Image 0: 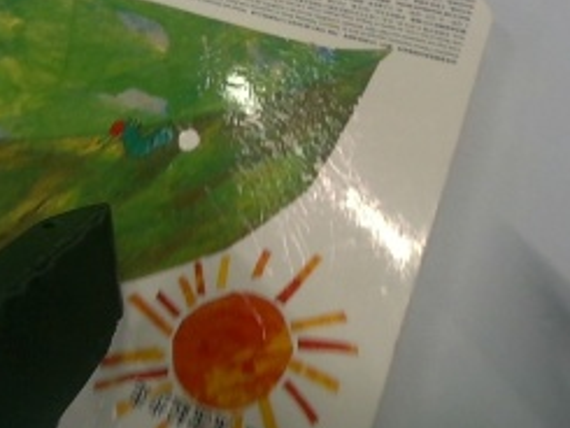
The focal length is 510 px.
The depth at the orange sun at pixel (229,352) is 11.4 cm.
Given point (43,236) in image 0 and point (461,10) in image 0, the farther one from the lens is point (461,10) in image 0.
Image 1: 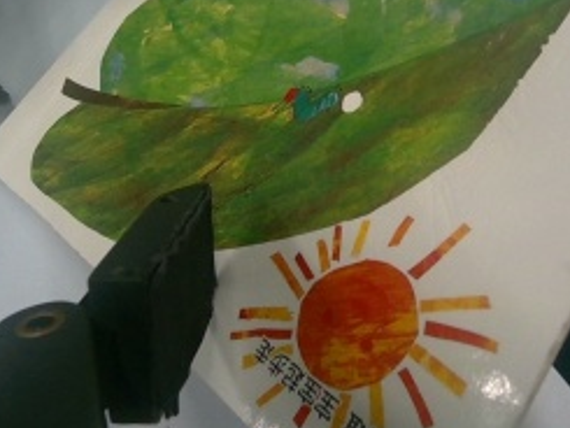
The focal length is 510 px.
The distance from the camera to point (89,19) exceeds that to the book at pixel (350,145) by 10.2 cm.
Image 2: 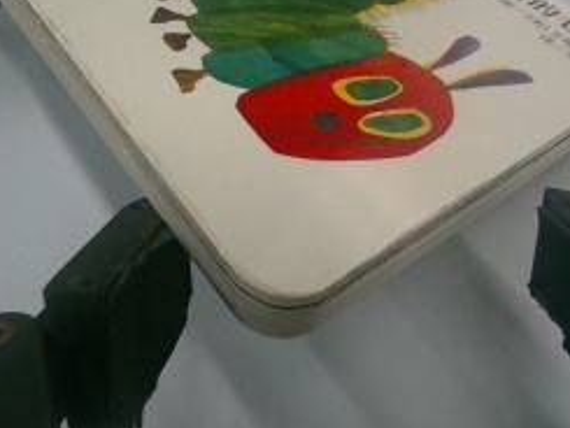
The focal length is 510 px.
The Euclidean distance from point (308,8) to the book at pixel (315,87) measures 3.9 cm.
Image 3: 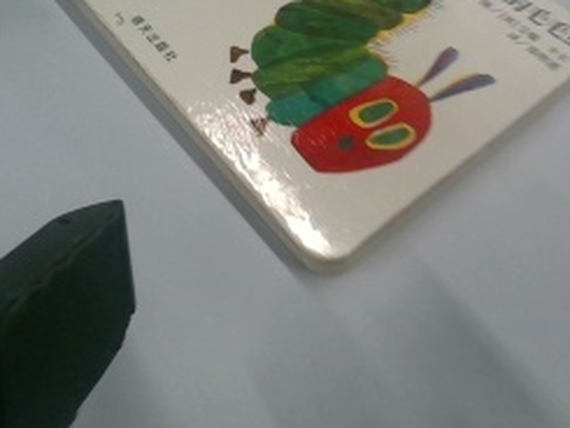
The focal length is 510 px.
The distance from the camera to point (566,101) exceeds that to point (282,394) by 3.8 cm.
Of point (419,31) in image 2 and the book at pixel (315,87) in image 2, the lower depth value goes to the book at pixel (315,87) in image 2.
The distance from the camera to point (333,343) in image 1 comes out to 8.6 cm.
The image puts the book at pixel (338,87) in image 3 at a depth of 16.0 cm.
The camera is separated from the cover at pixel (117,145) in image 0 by 13.6 cm.
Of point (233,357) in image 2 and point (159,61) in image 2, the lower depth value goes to point (159,61) in image 2.
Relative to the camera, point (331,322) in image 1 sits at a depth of 8.8 cm.
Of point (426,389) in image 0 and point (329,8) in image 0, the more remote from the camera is point (329,8) in image 0.
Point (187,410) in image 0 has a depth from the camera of 11.1 cm.
